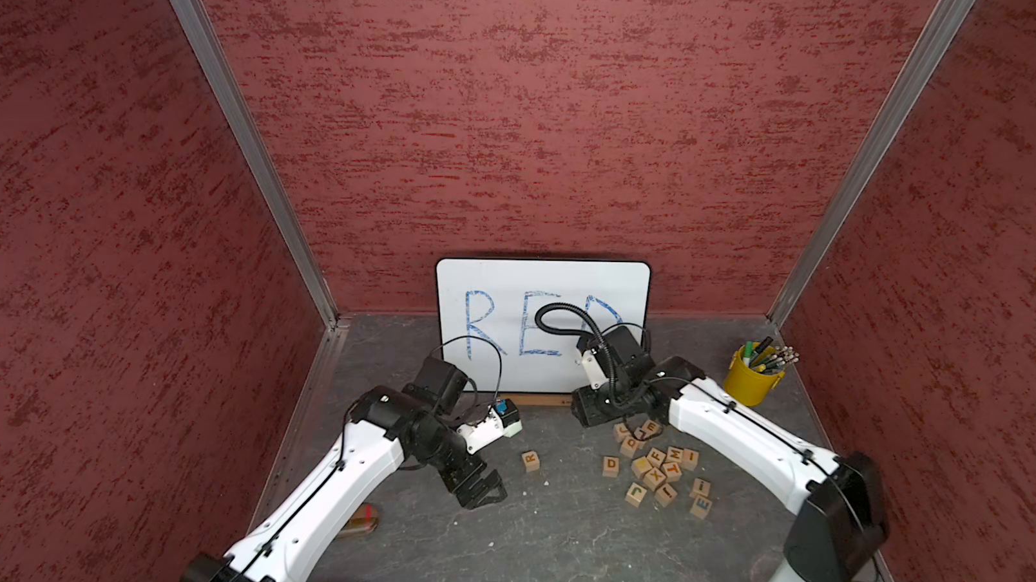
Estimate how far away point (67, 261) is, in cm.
56.1
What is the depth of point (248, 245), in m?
0.920
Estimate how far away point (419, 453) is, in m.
0.620
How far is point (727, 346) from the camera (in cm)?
117.8
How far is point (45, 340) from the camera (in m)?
0.537
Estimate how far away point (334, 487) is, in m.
0.466
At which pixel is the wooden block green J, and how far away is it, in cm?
(636, 492), 90.1 cm
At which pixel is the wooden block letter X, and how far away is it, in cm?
(653, 479), 91.5 cm
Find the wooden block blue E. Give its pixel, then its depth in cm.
(700, 506), 88.6 cm
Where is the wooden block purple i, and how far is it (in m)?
(666, 493), 0.901 m
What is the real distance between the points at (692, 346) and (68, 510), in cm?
116.3
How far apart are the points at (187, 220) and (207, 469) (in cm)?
41.9
